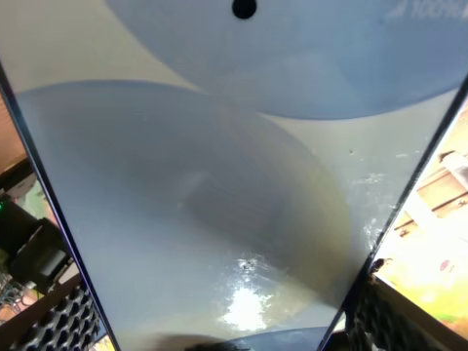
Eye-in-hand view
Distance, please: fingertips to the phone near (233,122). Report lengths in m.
The gap is 0.055 m.
